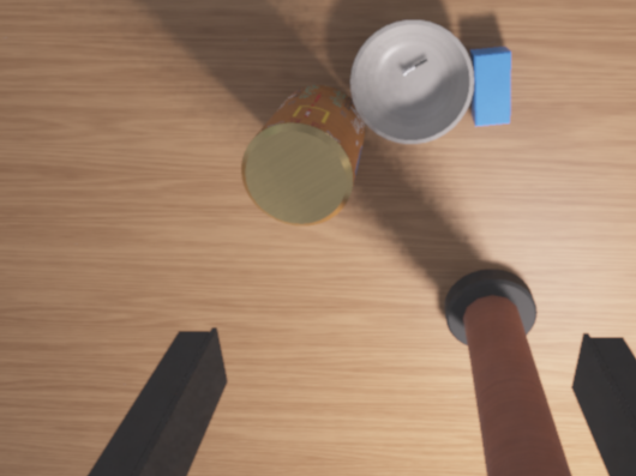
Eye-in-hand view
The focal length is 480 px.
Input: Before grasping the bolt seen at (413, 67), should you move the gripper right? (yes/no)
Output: Yes
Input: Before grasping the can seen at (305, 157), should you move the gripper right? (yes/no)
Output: No
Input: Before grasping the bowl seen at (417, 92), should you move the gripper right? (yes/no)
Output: Yes
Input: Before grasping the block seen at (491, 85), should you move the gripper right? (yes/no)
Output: Yes
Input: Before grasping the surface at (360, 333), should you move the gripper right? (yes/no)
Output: No
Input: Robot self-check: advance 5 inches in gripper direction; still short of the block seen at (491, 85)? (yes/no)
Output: Yes
